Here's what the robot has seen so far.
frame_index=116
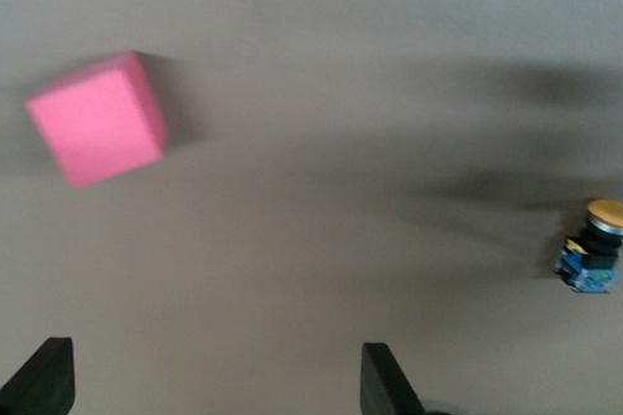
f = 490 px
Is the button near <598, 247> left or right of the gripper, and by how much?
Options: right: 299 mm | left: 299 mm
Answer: right: 299 mm
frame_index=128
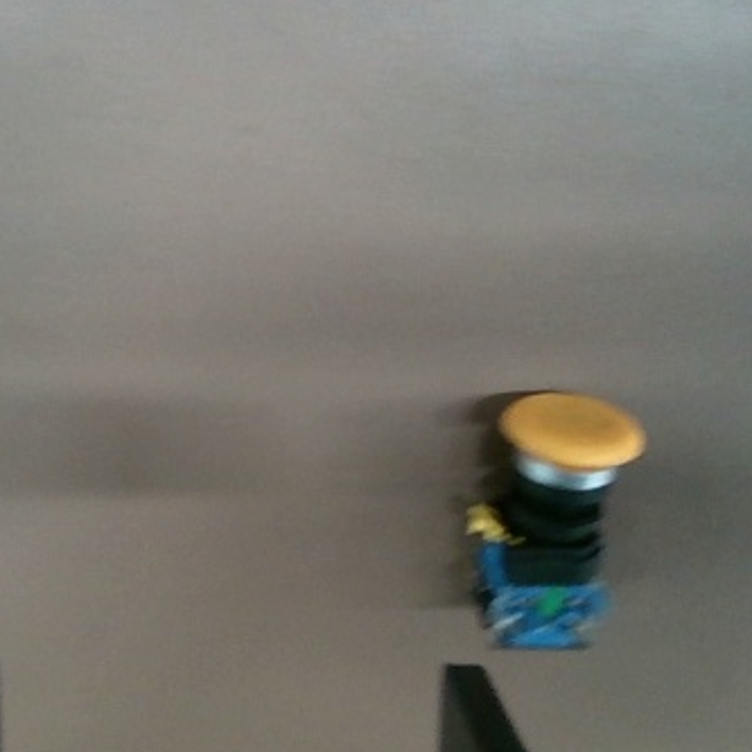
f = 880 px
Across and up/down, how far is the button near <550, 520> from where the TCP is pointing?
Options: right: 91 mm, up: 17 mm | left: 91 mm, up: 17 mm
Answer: right: 91 mm, up: 17 mm
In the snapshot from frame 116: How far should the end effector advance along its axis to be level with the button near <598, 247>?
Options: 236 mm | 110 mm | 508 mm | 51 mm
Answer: 236 mm
